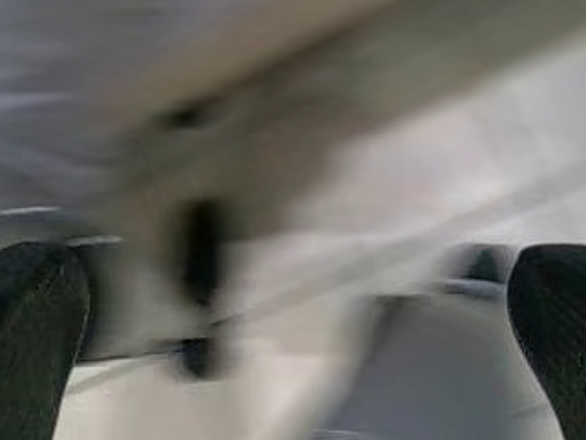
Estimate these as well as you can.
real distance the surface at <539, 289> to the surface at <46, 125> (centimeters): 36.8
the surface at <539, 289> vs the surface at <555, 110> closest: surface at <539, 289>
the surface at <41, 254> vs the surface at <263, 307> farther: surface at <263, 307>
proximity winner the surface at <190, 356> vs the surface at <41, 64>: surface at <41, 64>
the surface at <46, 125> distance from lens (centimeters): 41.8
the surface at <263, 307> to the surface at <190, 356> straight line (centimeters): 9.3
